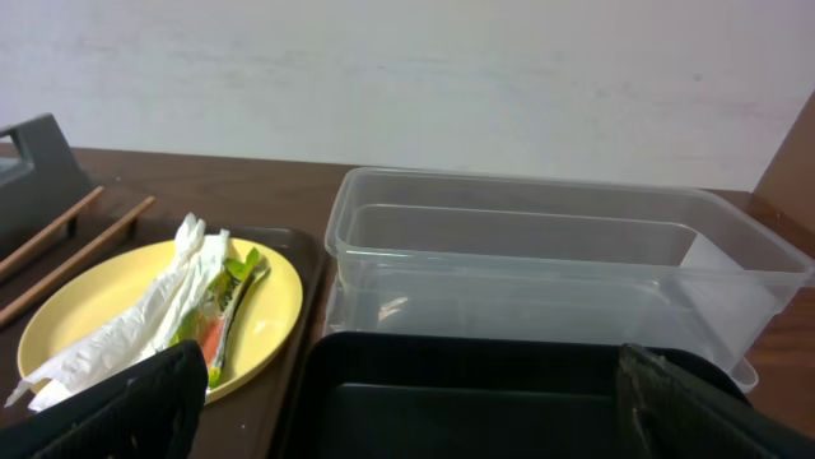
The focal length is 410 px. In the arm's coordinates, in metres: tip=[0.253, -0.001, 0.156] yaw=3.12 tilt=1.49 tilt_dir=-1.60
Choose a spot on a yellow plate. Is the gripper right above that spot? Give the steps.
Yellow plate: pixel (103, 292)
Spot straight below the gripper: below the image
Gap right in the image ~ -0.241 m
Gap up in the image ~ 0.198 m
Image right, in the arm's axes = (cos(yaw), sin(yaw)) = (cos(3.12), sin(3.12)) = (-1.000, 0.022)
Image up, in the arm's axes = (-sin(yaw), cos(yaw)) = (-0.022, -1.000)
Move = gap right * image right + gap up * image up = -0.241 * (-1.000, 0.022) + 0.198 * (-0.022, -1.000) = (0.237, -0.203) m
New position = tip + move = (0.253, -0.001) + (0.237, -0.203) = (0.490, -0.204) m
Length of the move = sqrt(0.237**2 + (-0.203)**2) = 0.312 m
Lined up (within 0.02 m)? 0.312 >= 0.02, so no
